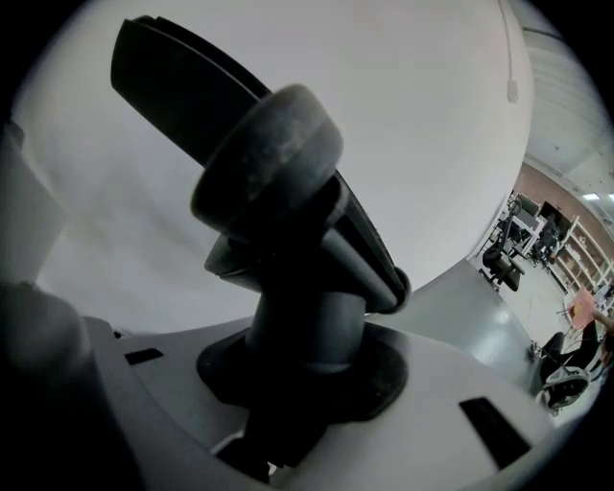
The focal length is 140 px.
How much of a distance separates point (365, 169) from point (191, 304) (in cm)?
46.8

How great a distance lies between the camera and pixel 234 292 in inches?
11.64

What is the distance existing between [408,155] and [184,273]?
0.496m

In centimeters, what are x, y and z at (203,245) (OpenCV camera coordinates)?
(-17.3, 0.2, 21.4)

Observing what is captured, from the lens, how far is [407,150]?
8.54 inches

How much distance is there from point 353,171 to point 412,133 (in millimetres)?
149

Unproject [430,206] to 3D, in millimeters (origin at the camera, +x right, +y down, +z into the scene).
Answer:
(359, -108, 342)

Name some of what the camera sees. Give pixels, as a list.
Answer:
- nozzle (259, 162)

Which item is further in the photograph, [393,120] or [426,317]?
[426,317]

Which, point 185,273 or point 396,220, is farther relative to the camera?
point 396,220

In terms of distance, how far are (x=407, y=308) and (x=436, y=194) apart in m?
0.810

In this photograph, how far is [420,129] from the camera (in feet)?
0.639

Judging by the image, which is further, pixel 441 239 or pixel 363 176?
pixel 441 239

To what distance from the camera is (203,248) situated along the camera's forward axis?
0.217 metres

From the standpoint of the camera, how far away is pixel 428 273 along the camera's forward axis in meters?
0.743

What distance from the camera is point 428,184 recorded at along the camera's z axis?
11.30 inches

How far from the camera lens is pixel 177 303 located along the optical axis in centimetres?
26.2

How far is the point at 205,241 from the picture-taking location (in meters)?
0.212
